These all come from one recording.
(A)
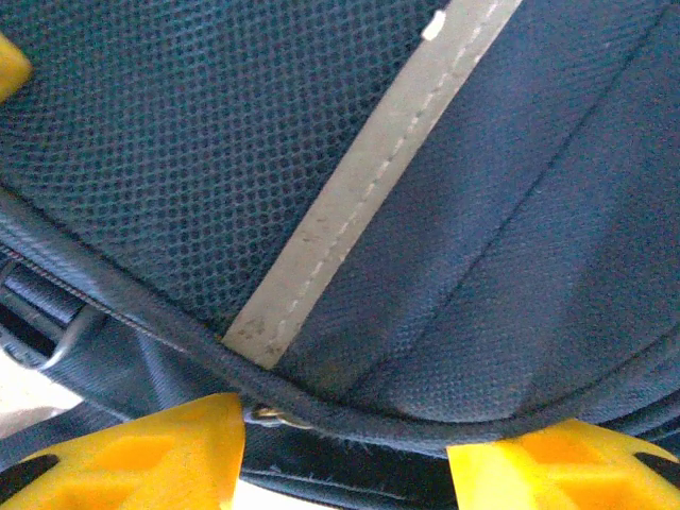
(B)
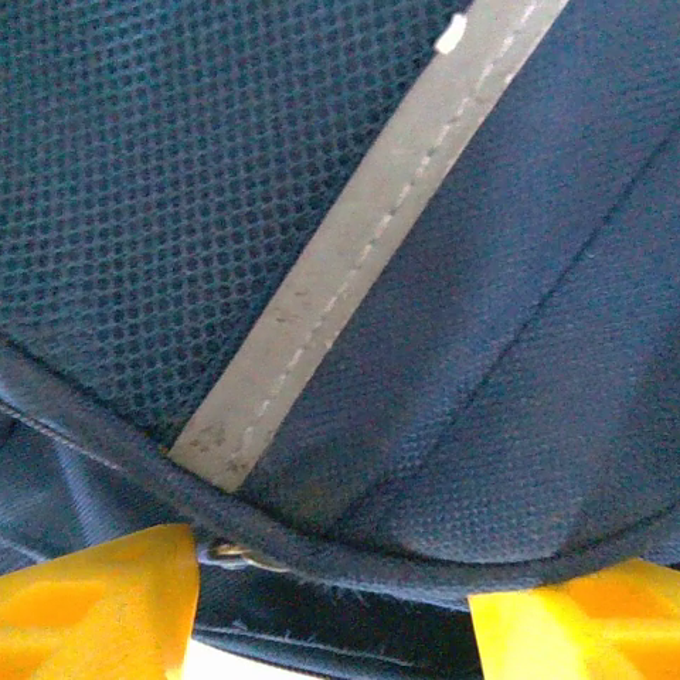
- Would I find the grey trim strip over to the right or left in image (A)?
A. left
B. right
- B. right
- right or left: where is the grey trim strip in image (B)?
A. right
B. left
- A. right
